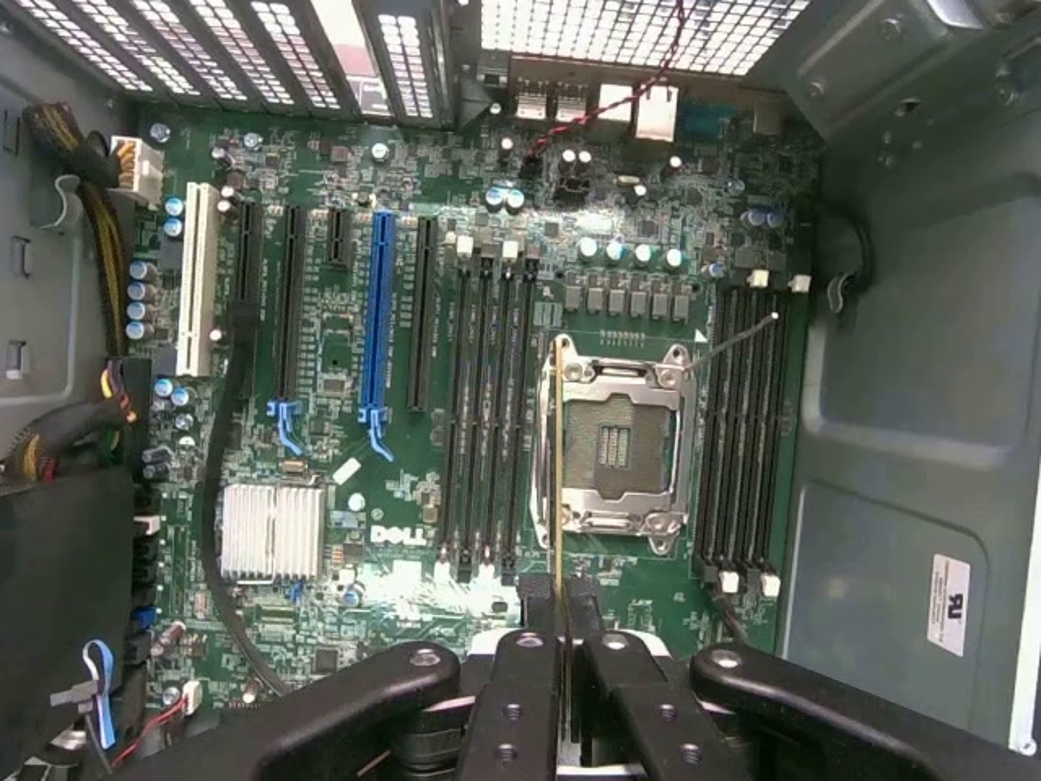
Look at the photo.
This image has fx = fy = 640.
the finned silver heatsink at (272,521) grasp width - 0.045 m.
